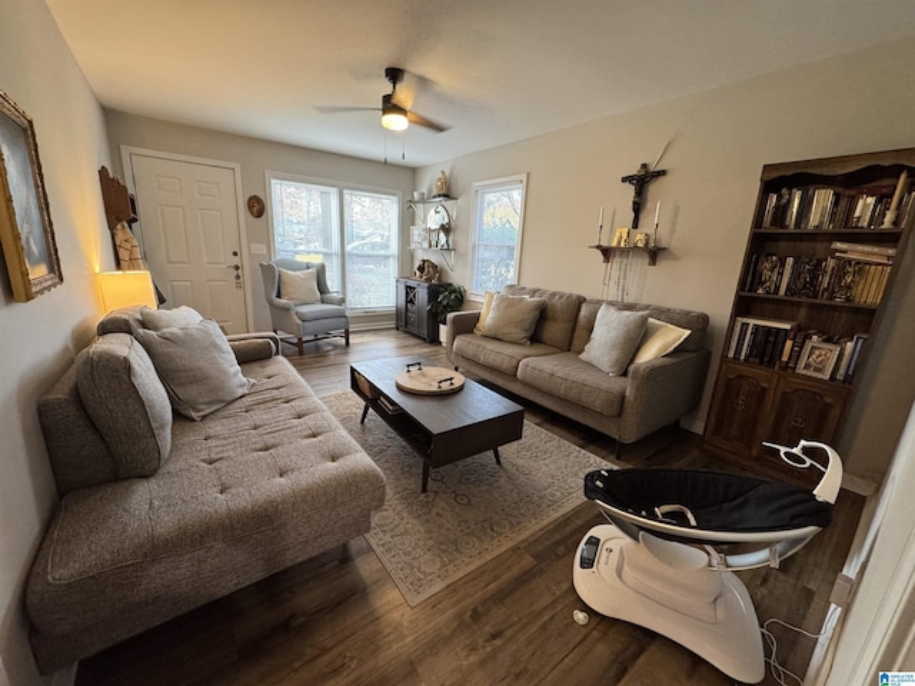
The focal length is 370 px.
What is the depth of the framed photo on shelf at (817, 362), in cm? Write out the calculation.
Opposite edges: (823, 340), (812, 377)
Real size ~ 20.9 cm
Apparent size = sqrt((823 - 812)**2 + (377 - 340)**2) = 39 px
Distance from the camera = focal length * real size / apparent size = 370 * 20.9 / 39 = 198.3 cm
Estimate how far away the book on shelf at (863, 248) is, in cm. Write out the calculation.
Opposite edges: (830, 245), (896, 252)
Real size ~ 33.7 cm
Apparent size = sqrt((896 - 830)**2 + (252 - 245)**2) = 66 px
Distance from the camera = focal length * real size / apparent size = 370 * 33.7 / 66 = 188.9 cm
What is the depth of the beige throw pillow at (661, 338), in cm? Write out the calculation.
Opposite edges: (652, 317), (634, 364)
Real size ~ 32.7 cm
Apparent size = sqrt((652 - 634)**2 + (364 - 317)**2) = 50 px
Distance from the camera = focal length * real size / apparent size = 370 * 32.7 / 50 = 242.0 cm
